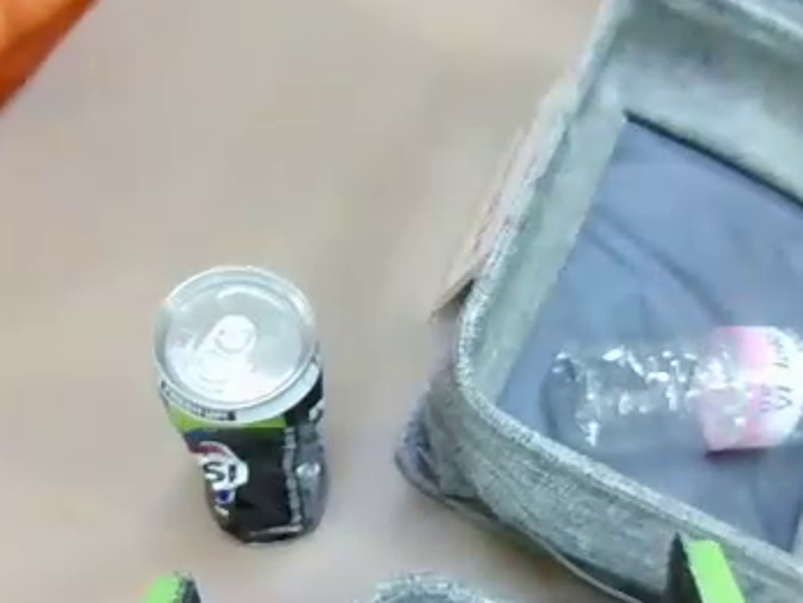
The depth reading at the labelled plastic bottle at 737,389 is 32.2 centimetres.
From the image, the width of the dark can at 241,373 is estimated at 5.0 centimetres.
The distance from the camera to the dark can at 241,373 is 26.5 centimetres.
